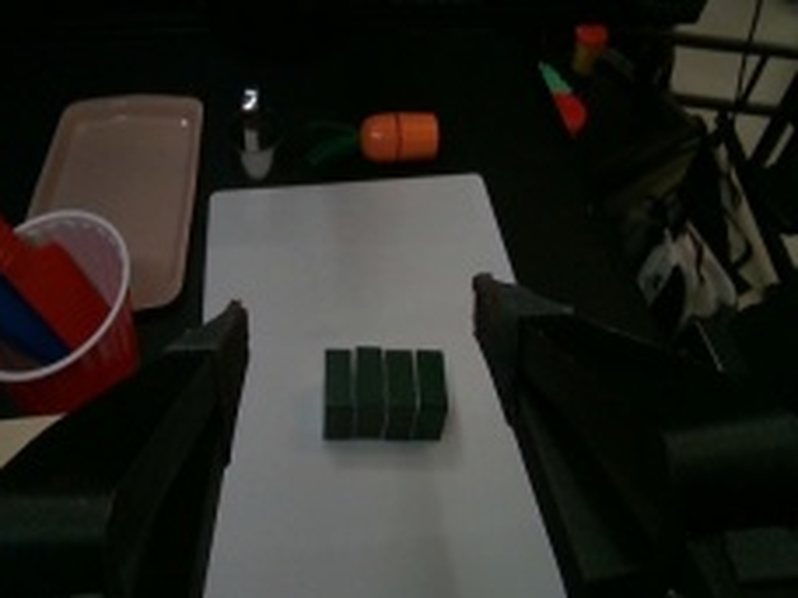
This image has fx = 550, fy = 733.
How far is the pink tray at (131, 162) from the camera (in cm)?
49.8
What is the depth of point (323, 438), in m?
0.388
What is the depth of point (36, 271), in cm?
33.4
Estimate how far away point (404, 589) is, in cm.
34.2
